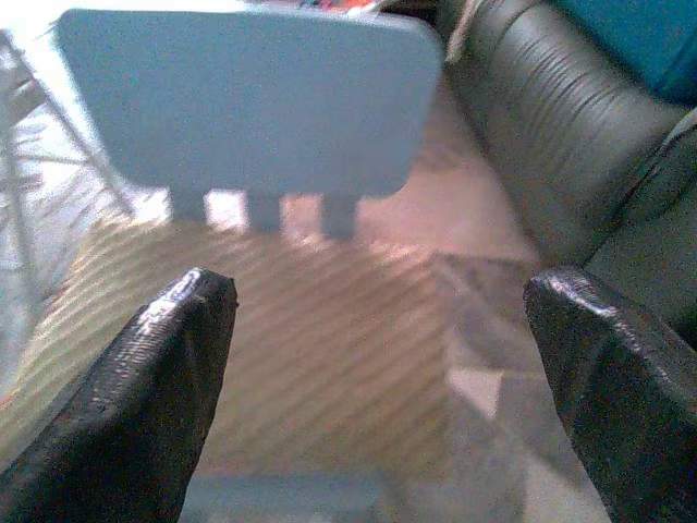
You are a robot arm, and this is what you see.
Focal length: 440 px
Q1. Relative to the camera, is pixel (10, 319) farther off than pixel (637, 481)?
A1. yes

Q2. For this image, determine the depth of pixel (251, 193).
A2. about 20.4 in

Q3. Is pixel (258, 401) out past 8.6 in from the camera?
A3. yes

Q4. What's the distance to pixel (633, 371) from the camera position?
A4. about 2.7 in

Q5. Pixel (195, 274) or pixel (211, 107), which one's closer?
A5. pixel (195, 274)

